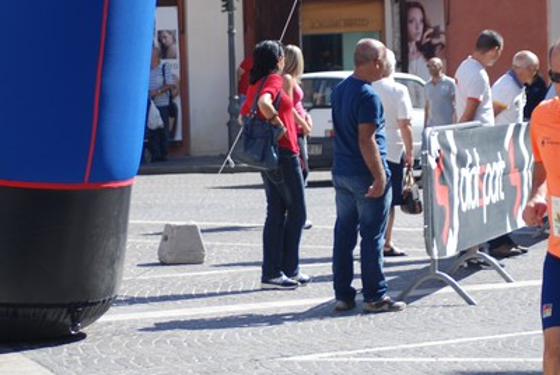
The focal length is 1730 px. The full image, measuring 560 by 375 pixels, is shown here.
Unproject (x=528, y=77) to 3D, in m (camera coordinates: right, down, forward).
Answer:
(2.07, -0.92, 14.42)

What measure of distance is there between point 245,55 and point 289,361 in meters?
21.8

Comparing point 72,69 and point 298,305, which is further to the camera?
point 298,305

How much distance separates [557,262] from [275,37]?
25033mm

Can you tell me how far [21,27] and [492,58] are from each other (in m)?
5.24

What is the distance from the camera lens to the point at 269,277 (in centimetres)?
1253

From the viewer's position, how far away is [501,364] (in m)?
9.31

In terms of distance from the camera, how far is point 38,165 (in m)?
9.57

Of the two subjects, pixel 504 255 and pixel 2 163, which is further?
pixel 504 255

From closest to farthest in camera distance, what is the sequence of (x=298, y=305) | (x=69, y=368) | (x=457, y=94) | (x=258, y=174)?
(x=69, y=368) < (x=298, y=305) < (x=457, y=94) < (x=258, y=174)

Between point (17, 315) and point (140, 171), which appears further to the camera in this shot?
point (140, 171)

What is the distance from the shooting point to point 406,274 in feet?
43.4

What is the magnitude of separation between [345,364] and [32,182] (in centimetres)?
200

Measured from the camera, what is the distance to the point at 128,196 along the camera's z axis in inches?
401

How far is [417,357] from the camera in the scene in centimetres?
958

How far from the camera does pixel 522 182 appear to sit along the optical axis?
1381 cm

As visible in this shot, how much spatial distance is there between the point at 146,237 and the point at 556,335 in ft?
34.0

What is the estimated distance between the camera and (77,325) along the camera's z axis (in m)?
10.1

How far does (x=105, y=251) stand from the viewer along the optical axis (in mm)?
9996

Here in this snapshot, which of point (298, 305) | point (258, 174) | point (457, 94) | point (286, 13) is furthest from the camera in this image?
point (286, 13)

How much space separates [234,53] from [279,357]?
19.4m

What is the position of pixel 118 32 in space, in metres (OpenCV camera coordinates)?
(-0.91, -0.87, 9.71)

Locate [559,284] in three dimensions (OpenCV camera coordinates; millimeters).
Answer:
(1075, 375, 6648)
